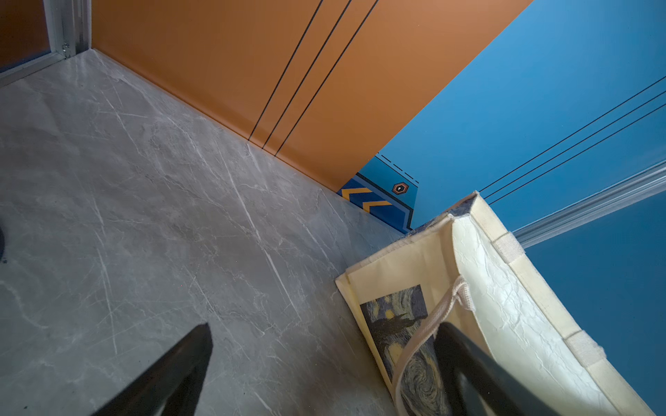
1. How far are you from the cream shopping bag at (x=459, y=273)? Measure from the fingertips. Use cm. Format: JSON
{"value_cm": 23.7}
